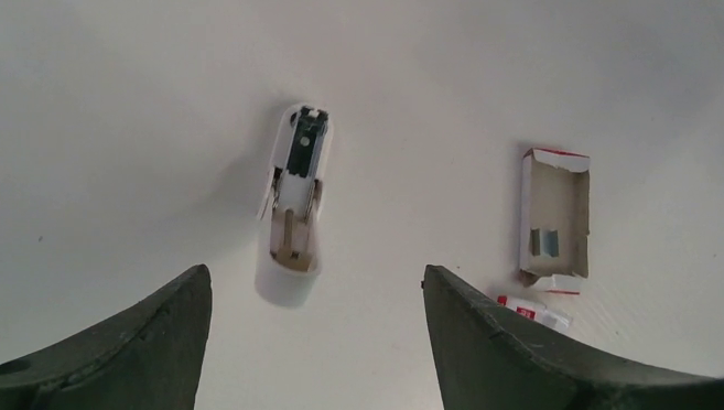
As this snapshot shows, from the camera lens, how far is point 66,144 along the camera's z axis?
205mm

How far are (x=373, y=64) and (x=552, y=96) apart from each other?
117mm

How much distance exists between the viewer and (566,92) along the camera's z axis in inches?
12.04

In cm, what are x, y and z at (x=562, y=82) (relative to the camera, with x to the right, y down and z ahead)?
(12.3, -7.6, 30.6)

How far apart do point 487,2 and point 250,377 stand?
0.833 feet

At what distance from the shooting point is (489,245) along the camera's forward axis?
267 mm

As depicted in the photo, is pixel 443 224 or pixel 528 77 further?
pixel 528 77

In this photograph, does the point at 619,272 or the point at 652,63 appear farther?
the point at 652,63

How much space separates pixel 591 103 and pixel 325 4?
0.577 feet

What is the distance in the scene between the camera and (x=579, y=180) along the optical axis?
11.36 inches

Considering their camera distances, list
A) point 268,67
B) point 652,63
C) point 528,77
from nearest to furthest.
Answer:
point 268,67
point 528,77
point 652,63

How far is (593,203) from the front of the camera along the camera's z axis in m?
0.296

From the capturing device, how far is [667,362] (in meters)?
0.292

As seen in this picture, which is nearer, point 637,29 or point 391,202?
point 391,202

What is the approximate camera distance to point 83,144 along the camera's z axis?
0.680 ft

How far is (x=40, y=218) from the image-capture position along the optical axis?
0.643ft

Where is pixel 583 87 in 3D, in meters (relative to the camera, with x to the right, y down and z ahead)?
(0.138, -0.073, 0.311)

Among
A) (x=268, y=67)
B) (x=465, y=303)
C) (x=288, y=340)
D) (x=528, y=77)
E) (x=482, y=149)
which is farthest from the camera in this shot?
(x=528, y=77)

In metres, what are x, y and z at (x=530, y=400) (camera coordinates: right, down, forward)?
(0.026, 0.030, 0.075)

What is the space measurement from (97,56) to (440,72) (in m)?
0.180

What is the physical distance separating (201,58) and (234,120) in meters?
0.035

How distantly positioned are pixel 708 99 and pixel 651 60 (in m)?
0.051

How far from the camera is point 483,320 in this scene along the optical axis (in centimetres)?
10.0
